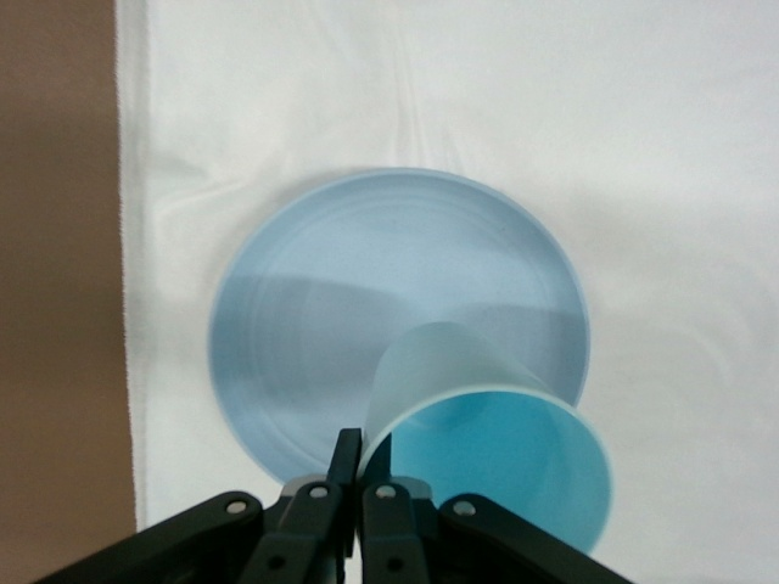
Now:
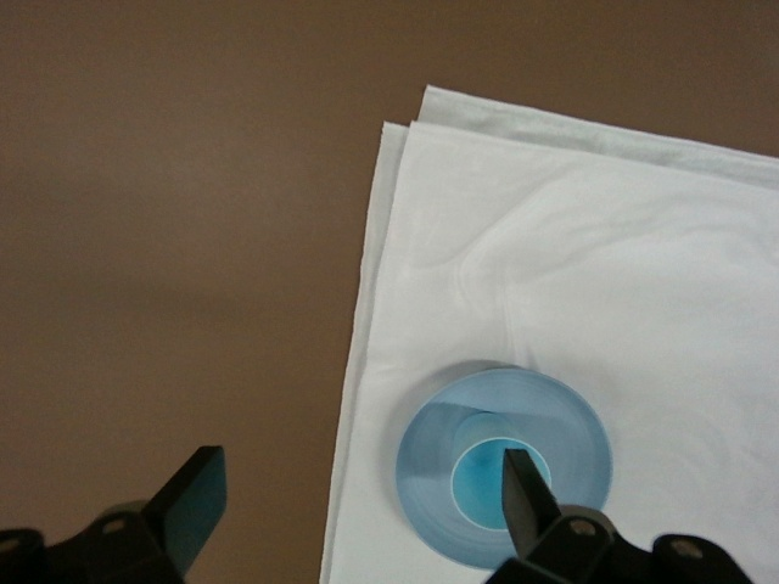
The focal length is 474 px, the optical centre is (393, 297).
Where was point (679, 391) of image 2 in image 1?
[709, 220]
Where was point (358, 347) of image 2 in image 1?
[134, 144]
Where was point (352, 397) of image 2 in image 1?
[137, 240]
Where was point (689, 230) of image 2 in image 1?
out of view
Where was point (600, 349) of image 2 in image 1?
[577, 143]
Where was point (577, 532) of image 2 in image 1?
on the gripper
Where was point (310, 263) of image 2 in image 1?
out of view
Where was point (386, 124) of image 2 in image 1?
out of view
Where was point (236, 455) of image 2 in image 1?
out of view
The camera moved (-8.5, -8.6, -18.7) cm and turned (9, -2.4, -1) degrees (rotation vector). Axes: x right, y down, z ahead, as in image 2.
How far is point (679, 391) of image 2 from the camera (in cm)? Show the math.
In image 1: (709, 220)
Lens distortion: small
With the camera's turn undone = (709, 220) rotated by (-9, 2.4, 1) degrees = (735, 300)
Shift in y = 300 - 391 = -91 px
Pixels from centre = 300 - 297 = 3 px
Depth = (focal length · move down - pixels from centre · move ahead) / shift = (474 · (-8.6) - 3 · (-18.7)) / (-91) = (-4076.4 - (-56.1)) / (-91) = -4020.3 / (-91) = 44.2 cm
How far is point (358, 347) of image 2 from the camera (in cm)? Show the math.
In image 1: (134, 144)
Lens distortion: small
With the camera's turn undone = (134, 144) rotated by (-9, 2.4, 1) degrees = (170, 221)
Shift in x = 170 - 358 = -188 px
Pixels from centre = 170 - 393 = -223 px
Depth = (focal length · move right - pixels from centre · move ahead) / shift = (474 · (-8.5) - (-223) · (-18.7)) / (-188) = (-4029 - 4170.1) / (-188) = -8199.1 / (-188) = 43.6 cm
